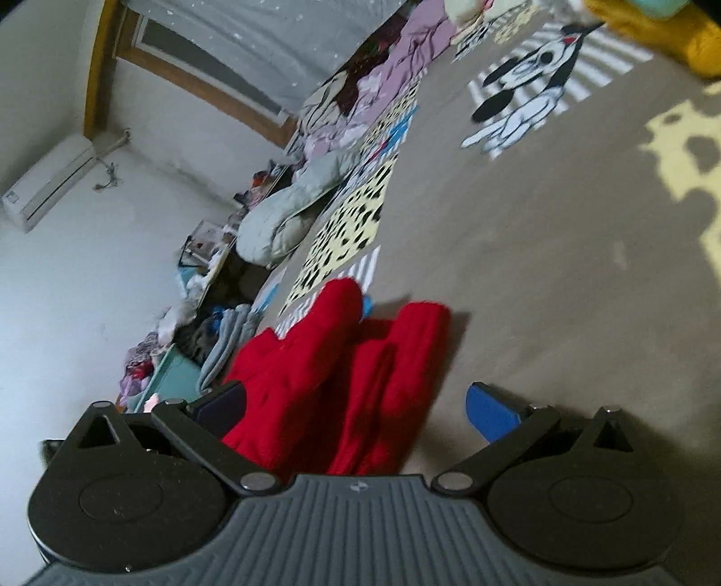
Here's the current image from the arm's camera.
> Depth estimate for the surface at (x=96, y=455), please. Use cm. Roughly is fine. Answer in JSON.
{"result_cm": 5}
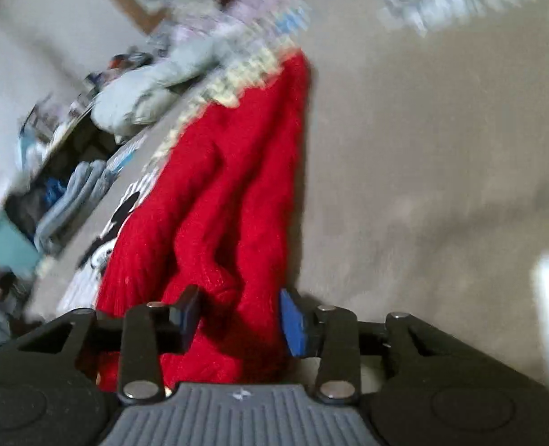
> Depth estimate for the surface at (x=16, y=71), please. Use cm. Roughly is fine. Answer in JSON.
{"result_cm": 157}
